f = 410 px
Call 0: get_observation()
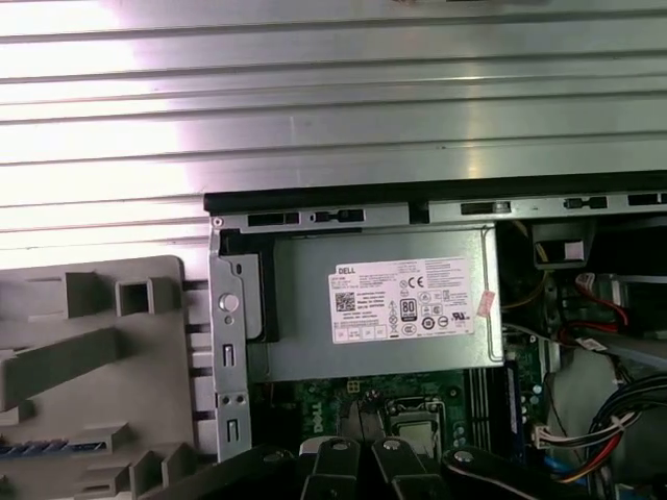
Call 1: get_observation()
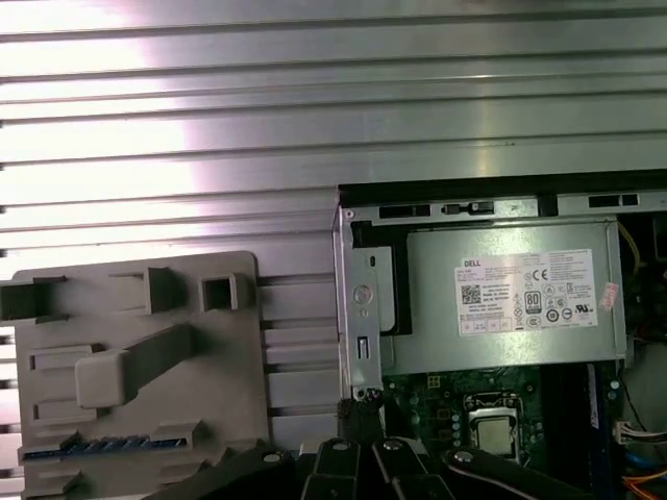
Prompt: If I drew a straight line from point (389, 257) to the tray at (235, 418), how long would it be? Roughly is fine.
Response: roughly 10 inches

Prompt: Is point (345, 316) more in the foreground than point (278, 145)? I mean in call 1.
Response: yes

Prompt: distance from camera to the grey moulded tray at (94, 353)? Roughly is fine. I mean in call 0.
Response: roughly 13 inches

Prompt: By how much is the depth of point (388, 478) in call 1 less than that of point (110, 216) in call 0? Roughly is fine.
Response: 11 inches

